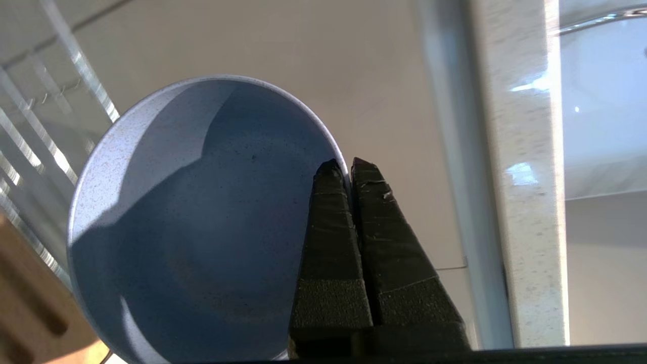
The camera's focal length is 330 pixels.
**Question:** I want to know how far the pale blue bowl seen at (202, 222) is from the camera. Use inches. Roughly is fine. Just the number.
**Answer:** 7

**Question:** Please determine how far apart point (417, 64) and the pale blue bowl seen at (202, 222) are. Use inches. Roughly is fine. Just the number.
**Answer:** 7

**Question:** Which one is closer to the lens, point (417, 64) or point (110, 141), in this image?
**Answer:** point (110, 141)

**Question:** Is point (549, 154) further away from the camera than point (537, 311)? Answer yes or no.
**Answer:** no

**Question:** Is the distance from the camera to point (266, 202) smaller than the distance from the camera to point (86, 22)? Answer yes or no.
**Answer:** yes

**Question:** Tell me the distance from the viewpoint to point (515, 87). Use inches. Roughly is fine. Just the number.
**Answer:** 9

